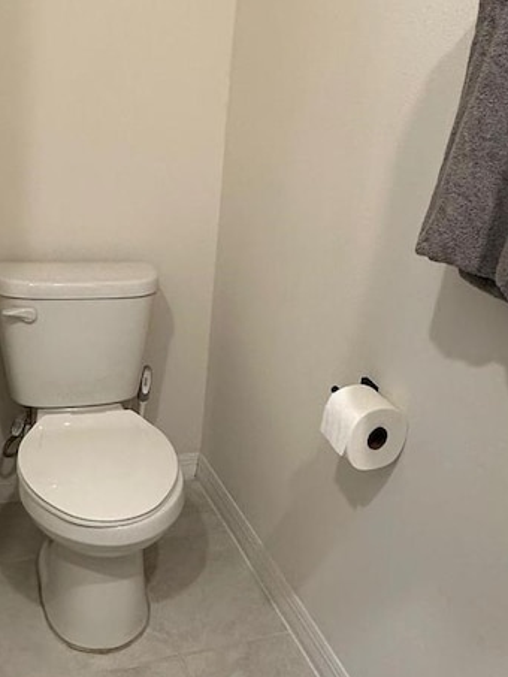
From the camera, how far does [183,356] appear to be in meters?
2.39

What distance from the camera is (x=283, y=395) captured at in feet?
6.32

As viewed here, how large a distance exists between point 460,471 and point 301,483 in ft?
2.02

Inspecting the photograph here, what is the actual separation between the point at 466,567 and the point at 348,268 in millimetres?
631

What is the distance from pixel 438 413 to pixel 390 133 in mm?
522

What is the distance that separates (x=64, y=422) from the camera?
198 centimetres

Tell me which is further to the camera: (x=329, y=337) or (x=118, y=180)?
(x=118, y=180)

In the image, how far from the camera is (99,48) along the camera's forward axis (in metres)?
1.96

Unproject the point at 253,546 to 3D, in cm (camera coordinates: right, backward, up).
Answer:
(0, -215, -57)

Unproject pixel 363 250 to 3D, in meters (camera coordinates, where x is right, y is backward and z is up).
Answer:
(0.22, -1.54, 0.18)

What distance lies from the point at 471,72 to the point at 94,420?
1311mm

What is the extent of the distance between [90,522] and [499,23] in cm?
120

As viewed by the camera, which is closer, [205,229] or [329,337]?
[329,337]

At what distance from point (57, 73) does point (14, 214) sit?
14.7 inches

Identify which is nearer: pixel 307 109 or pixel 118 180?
pixel 307 109

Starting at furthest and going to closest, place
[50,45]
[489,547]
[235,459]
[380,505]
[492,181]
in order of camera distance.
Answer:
[235,459]
[50,45]
[380,505]
[489,547]
[492,181]

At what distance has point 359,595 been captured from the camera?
1.64m

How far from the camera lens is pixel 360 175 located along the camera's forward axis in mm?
1530

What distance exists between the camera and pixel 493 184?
1.02 m

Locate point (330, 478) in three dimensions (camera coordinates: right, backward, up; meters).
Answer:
(0.17, -1.73, -0.31)

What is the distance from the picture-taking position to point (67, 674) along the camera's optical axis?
69.5 inches

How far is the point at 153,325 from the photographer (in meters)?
2.31

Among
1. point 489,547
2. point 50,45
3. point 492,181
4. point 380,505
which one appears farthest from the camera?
point 50,45
